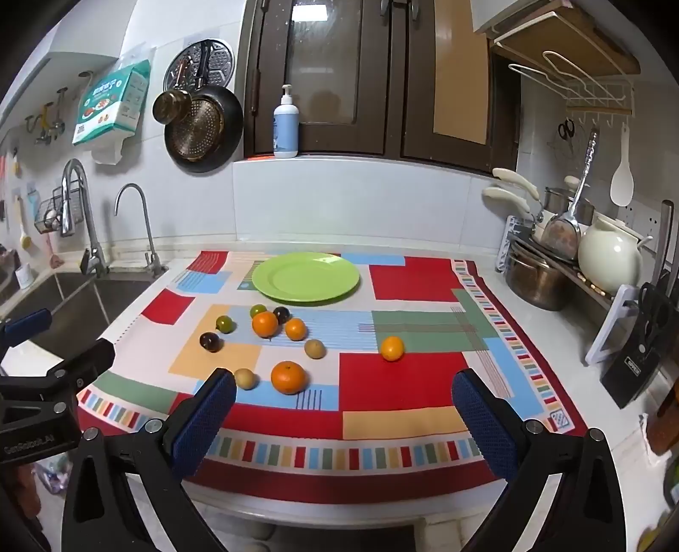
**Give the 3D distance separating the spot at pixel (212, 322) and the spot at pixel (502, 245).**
69.6 cm

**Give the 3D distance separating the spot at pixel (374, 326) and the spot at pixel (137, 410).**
37.4 cm

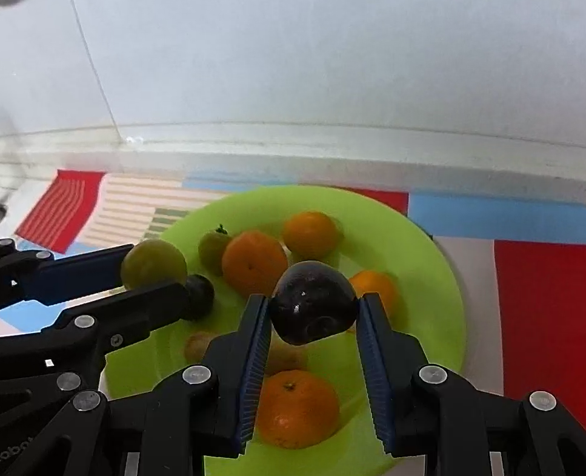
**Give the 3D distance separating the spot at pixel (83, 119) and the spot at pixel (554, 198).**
43.7 cm

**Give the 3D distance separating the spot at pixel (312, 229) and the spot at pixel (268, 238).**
3.0 cm

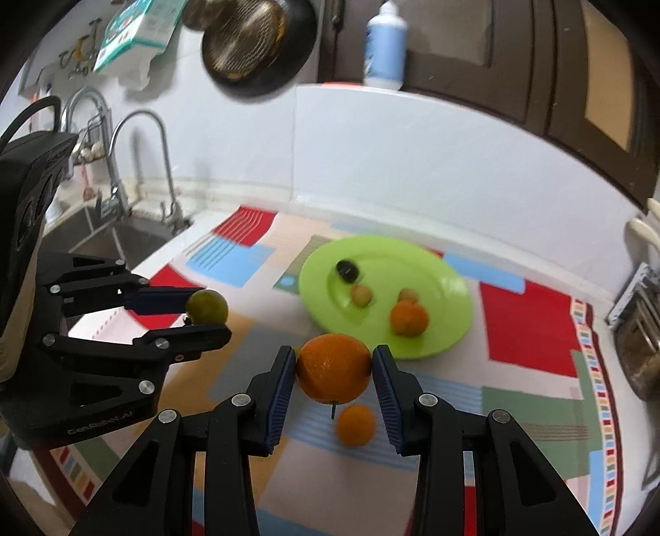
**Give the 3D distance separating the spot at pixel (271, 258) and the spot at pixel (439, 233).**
25.8 cm

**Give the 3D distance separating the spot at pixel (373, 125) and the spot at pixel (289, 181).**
17.5 cm

